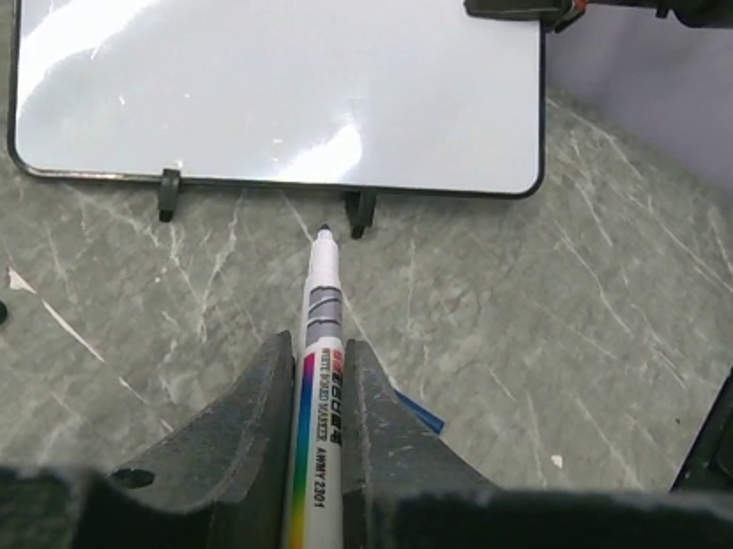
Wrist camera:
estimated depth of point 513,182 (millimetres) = 589
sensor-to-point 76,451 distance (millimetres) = 396
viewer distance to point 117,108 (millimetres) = 510
